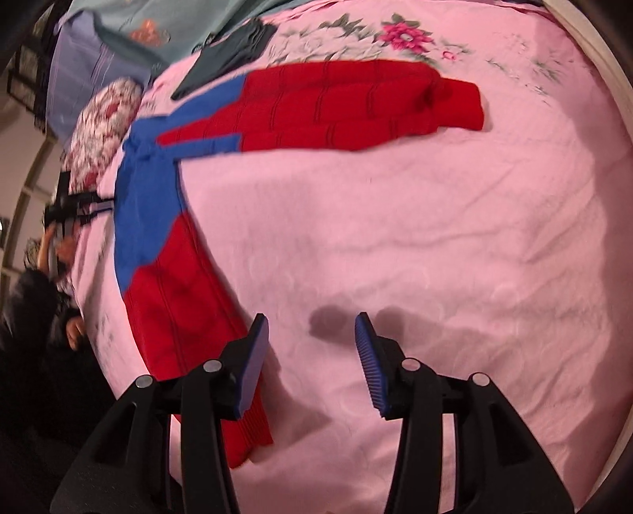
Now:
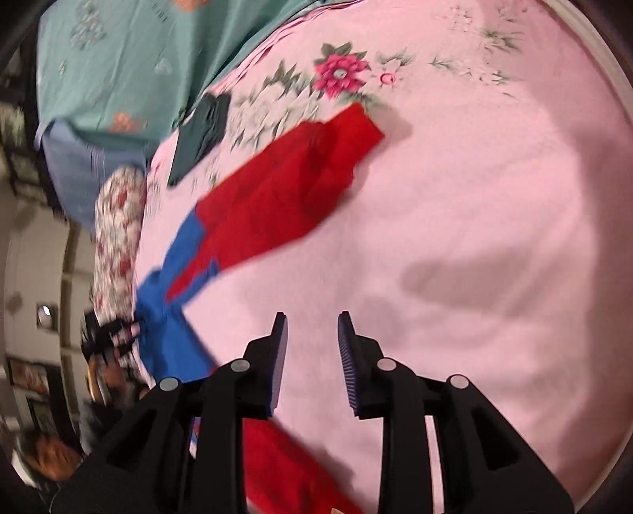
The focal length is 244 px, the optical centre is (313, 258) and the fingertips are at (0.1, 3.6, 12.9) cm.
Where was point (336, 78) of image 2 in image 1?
[402, 39]
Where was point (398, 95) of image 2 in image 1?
[458, 69]
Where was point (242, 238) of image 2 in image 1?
[293, 124]
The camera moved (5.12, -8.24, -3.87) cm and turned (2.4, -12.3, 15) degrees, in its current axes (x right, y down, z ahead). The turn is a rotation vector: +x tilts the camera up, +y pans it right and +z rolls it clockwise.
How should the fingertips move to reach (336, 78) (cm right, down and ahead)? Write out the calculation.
Same point in image 1: (402, 39)
Lens distortion: too large to triangulate
Depth ≈ 22.4 cm
Right of the camera ≈ 2.6 cm
Down from the camera ≈ -20.7 cm
From the fingertips = (right, down, depth) - fingertips = (2.6, -20.7, 22.4) - (0.1, 3.6, 12.9) = (2.5, -24.3, 9.5) cm
Between the fingers? no
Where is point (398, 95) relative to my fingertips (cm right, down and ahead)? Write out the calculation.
Same point in image 1: (458, 69)
Lens distortion: too large to triangulate
Depth ≈ 18.3 cm
Right of the camera ≈ 8.1 cm
Down from the camera ≈ -15.4 cm
From the fingertips = (right, down, depth) - fingertips = (8.1, -15.4, 18.3) - (0.1, 3.6, 12.9) = (8.0, -19.0, 5.4) cm
Between the fingers? no
